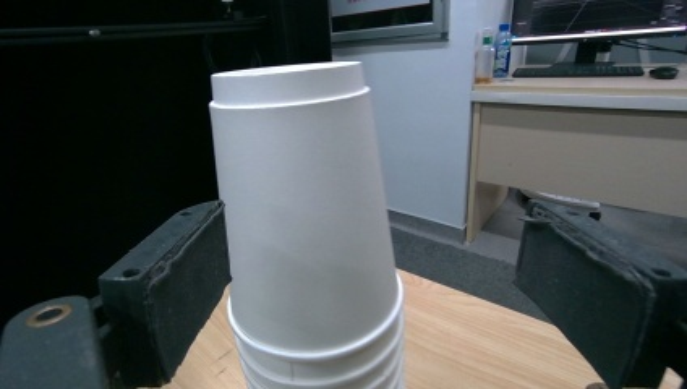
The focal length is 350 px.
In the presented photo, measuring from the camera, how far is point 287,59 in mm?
1433

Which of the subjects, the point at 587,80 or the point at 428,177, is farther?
the point at 428,177

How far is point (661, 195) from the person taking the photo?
115.8 centimetres

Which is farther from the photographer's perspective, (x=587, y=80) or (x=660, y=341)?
(x=587, y=80)

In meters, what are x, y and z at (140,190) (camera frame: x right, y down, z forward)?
(-0.693, -0.013, 1.199)

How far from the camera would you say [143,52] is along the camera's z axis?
1126mm

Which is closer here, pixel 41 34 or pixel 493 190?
pixel 41 34

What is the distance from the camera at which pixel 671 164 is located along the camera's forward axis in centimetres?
111.0

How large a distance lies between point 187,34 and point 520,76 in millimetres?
1300

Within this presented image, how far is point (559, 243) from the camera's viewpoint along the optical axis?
7.7 centimetres

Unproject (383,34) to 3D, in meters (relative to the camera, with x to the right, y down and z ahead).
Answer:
(0.175, -0.688, 1.517)

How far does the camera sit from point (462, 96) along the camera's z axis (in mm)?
1415

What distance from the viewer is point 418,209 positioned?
178.2 centimetres

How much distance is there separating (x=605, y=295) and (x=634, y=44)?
2030mm

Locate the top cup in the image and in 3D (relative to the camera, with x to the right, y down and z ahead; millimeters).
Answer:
(303,203), at (-14, 3, 129)

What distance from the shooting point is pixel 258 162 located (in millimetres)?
126

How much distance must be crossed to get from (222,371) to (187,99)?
108.7 cm

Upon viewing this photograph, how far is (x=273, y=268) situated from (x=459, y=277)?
1.463 meters
